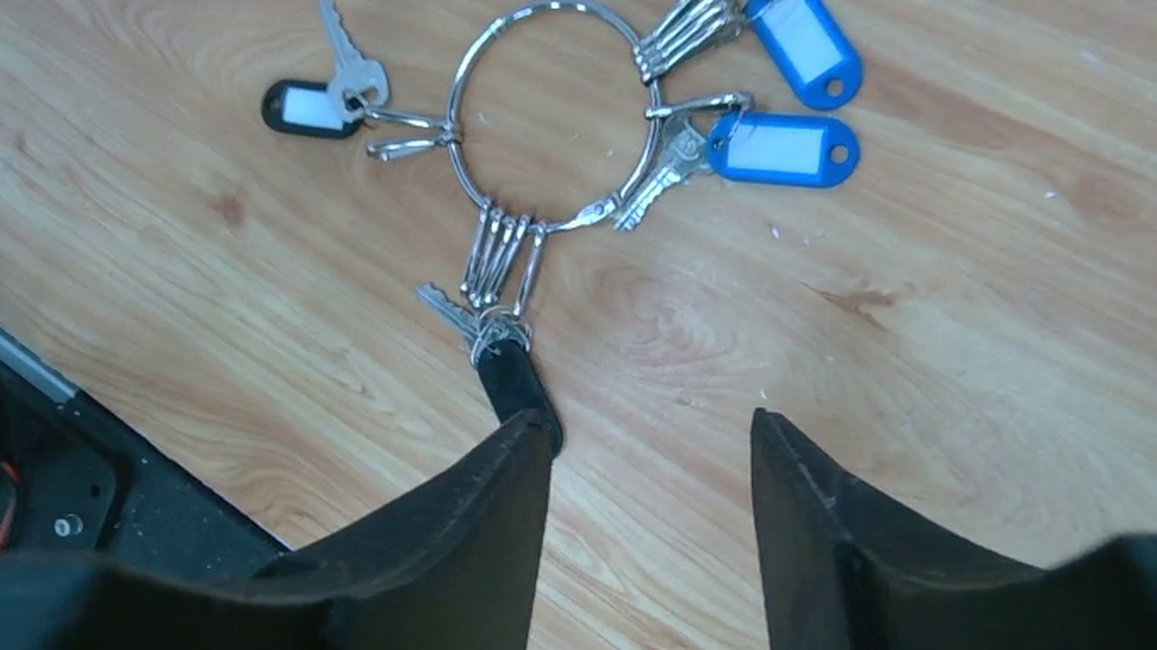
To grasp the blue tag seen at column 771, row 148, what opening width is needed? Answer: 0.9 inches.
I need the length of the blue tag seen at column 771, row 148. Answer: 1.9 inches.
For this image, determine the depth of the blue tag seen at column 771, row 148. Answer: 9.3 inches.
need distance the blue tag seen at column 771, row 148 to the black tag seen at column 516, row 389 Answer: 4.8 inches.
